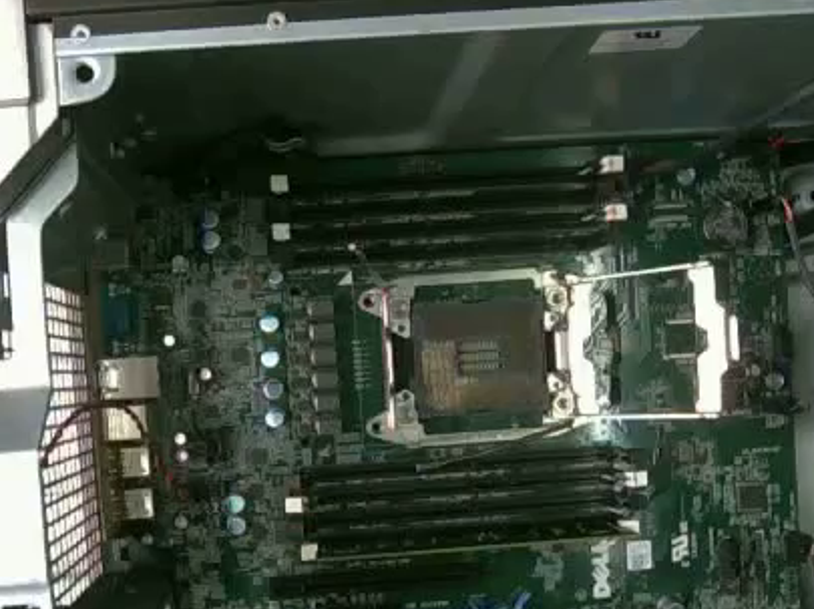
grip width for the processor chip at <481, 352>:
5.7cm
